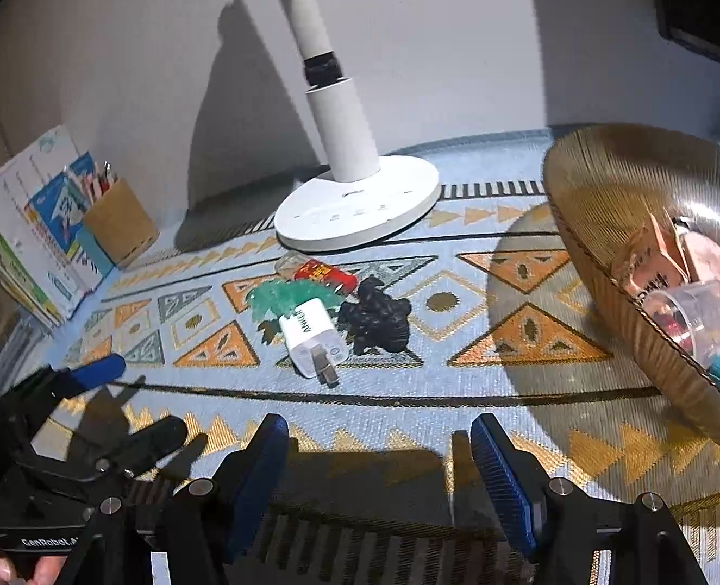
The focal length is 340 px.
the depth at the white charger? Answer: 6.4 inches
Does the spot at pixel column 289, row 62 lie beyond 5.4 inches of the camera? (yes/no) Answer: yes
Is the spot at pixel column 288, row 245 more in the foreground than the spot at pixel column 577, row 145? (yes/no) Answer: no
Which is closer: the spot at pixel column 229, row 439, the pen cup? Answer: the spot at pixel column 229, row 439
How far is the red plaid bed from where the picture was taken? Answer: The camera can't see the red plaid bed from here.
